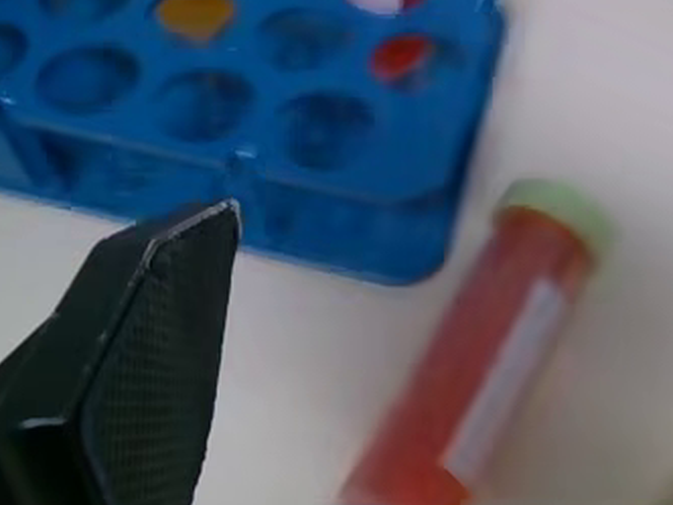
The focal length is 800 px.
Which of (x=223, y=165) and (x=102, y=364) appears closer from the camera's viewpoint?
(x=102, y=364)

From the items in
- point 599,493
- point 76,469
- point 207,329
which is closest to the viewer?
point 76,469

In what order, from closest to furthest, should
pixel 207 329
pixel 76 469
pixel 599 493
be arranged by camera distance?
pixel 76 469, pixel 207 329, pixel 599 493

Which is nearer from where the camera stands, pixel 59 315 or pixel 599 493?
pixel 59 315

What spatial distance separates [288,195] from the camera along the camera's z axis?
0.229 meters

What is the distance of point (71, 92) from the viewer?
237mm

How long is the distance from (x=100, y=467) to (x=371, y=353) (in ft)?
0.538

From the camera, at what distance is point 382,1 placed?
0.776 ft

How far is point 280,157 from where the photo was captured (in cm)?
21.4

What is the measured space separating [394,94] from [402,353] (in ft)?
0.241

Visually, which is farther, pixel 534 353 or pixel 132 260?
pixel 534 353

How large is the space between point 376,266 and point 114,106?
0.086 metres

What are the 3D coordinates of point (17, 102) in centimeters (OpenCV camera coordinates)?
(-8.7, -4.1, 22.5)

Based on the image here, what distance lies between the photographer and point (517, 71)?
0.916 ft

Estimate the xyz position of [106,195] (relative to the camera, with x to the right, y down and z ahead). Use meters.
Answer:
(-0.069, -0.018, 0.250)

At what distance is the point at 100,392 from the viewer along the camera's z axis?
2.65 inches

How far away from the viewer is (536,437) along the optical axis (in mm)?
211

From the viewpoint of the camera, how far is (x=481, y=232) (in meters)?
0.246

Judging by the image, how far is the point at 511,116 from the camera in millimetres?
270

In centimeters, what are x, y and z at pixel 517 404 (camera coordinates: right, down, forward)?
(4.5, 3.8, 19.9)

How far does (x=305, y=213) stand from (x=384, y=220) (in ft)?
0.078

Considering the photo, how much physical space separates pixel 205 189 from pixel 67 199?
0.048 m

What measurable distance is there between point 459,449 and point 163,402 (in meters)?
0.123
